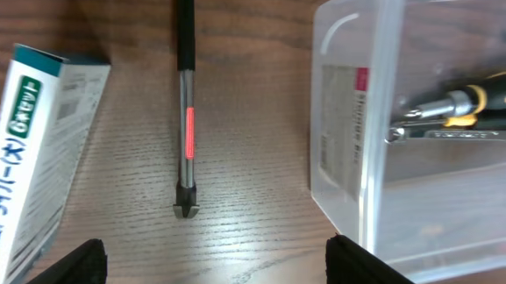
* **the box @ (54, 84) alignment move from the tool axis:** Left: 7.6 centimeters / up: 4.3 centimeters.
